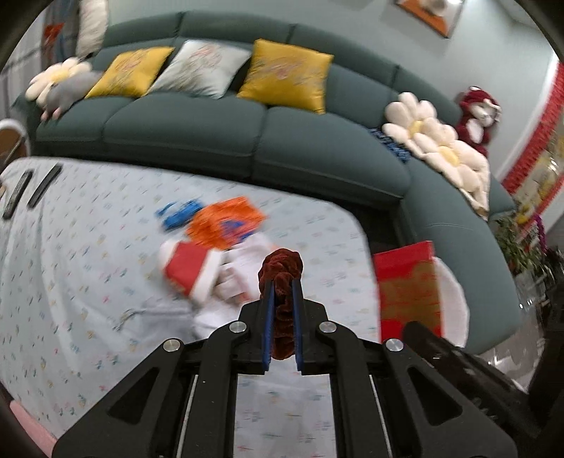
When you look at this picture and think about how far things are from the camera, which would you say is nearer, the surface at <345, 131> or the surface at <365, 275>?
surface at <365, 275>
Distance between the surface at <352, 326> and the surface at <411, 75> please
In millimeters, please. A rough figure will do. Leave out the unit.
1586
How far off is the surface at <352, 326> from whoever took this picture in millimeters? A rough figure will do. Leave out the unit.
309
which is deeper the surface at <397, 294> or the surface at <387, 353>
surface at <397, 294>
